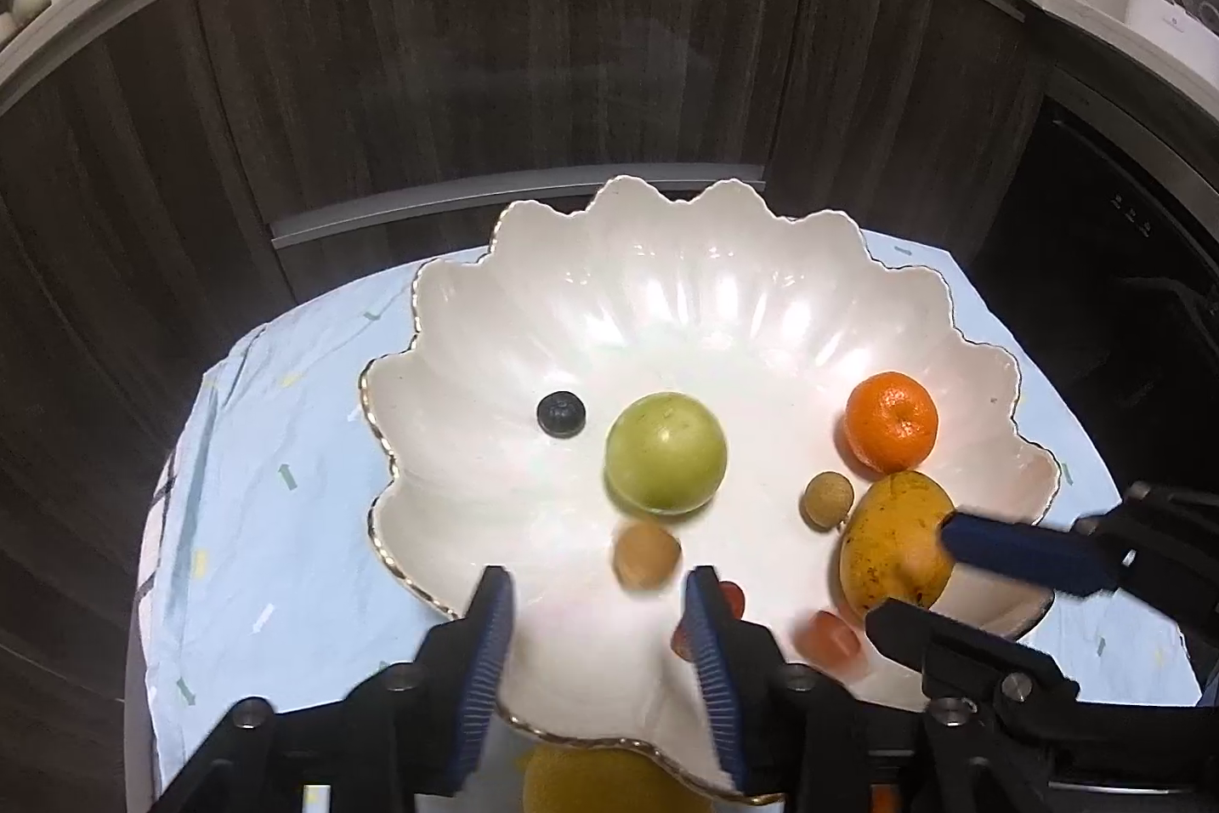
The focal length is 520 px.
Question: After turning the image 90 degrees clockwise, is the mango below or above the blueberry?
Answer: below

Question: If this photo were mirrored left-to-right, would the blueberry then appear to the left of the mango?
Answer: no

